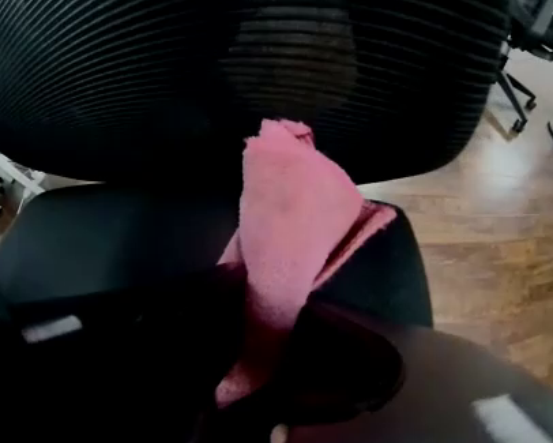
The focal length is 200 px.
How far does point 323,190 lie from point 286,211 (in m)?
0.020

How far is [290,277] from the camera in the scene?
0.313ft

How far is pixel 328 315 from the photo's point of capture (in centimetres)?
8.2

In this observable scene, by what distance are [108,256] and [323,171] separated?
18.1cm

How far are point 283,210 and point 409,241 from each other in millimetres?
81

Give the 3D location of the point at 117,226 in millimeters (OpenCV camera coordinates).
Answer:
(-141, 11, 160)

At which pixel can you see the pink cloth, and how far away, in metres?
[286, 218], 0.096 metres

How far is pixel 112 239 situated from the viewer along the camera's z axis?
155 mm

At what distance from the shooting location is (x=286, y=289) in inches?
3.75

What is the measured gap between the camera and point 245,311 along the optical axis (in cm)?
10.2

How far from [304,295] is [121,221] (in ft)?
0.546

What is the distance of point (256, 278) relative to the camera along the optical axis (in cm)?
9.9

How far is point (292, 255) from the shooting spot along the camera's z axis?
96mm

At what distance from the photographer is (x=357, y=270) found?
0.364 ft

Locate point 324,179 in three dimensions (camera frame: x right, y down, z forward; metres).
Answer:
(0.023, -0.019, 0.094)
